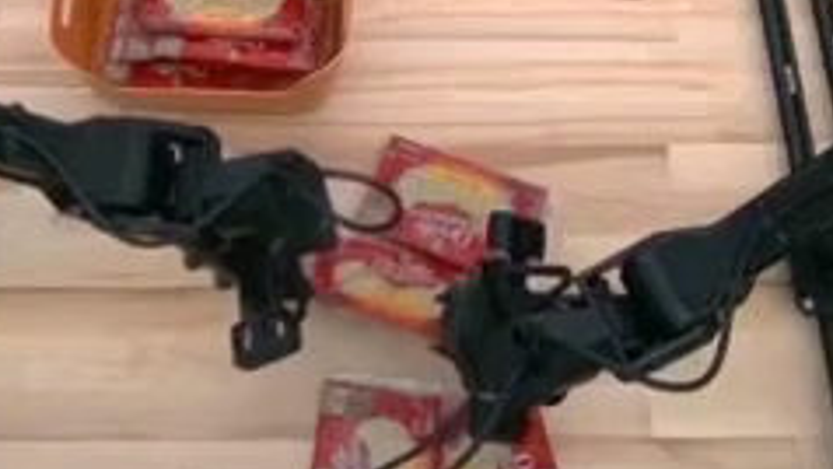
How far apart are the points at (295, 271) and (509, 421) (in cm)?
20.4
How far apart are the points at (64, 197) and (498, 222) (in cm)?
34.6
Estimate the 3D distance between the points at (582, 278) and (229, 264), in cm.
26.6
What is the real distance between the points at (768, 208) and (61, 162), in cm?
46.2
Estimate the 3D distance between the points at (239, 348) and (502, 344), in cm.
20.5
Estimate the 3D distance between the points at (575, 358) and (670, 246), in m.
0.100
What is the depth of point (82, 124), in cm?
75.4
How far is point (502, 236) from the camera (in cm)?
89.5
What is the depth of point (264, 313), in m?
0.854
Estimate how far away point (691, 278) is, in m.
0.747
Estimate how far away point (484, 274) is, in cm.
90.8
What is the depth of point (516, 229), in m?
0.897
